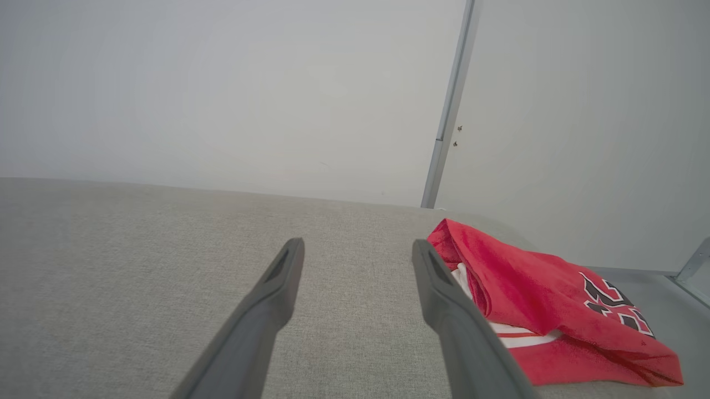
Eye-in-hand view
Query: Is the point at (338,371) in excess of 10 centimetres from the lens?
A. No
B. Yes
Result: B
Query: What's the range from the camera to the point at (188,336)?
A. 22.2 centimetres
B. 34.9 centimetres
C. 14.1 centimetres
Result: A
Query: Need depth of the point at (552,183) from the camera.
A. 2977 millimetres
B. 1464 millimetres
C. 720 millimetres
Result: C
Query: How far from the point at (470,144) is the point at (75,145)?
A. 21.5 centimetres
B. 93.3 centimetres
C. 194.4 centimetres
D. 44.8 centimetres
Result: B
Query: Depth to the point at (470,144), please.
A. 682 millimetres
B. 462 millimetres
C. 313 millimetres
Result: A
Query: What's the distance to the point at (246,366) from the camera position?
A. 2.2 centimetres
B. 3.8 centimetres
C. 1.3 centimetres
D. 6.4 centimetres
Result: D
